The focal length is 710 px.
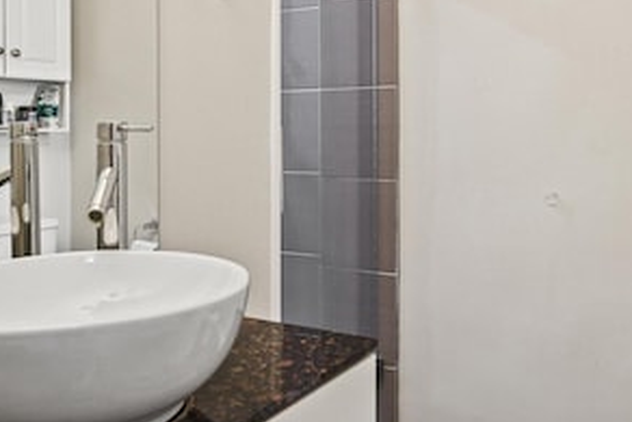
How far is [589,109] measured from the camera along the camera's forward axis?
2.03 metres

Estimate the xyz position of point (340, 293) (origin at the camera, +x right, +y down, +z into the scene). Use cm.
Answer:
(9, 28, 250)

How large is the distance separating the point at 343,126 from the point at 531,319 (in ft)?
2.92

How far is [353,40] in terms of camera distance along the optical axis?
241 centimetres

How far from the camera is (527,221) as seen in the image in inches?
85.6

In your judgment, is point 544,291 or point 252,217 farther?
point 544,291

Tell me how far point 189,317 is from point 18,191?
584 mm

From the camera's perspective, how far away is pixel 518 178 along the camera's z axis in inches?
85.6

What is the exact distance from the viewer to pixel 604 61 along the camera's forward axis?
6.56 feet

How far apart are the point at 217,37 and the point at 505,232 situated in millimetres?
1119

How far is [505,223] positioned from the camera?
2.21 m

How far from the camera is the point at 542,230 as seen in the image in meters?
2.15

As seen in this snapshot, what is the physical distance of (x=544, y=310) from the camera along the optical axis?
2.17 m

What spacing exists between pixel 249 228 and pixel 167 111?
1.20ft

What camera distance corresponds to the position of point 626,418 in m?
2.07

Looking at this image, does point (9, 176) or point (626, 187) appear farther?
point (626, 187)

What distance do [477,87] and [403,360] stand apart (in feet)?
3.15

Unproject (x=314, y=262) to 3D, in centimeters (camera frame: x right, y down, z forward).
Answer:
(0, 18, 250)

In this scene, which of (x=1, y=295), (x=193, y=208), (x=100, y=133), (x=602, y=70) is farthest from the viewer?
(x=602, y=70)

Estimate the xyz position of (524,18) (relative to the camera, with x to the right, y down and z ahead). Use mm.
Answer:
(651, -599, 2108)

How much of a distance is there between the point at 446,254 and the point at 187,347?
1648mm

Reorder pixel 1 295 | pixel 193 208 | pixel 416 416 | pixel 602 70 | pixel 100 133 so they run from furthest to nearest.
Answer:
pixel 416 416 > pixel 602 70 > pixel 193 208 > pixel 100 133 > pixel 1 295

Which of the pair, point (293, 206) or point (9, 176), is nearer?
point (9, 176)
